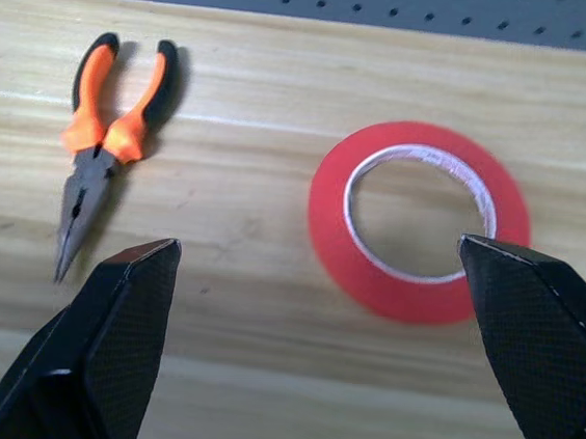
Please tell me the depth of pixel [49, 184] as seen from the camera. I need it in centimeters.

Approximately 22.2 centimeters

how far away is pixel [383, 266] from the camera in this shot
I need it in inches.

Approximately 7.9 inches

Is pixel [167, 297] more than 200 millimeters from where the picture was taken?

No

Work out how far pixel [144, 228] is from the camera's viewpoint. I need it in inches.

Approximately 8.3 inches

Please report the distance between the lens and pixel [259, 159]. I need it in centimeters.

Approximately 23.5 centimeters

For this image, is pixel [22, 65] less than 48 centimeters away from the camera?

Yes

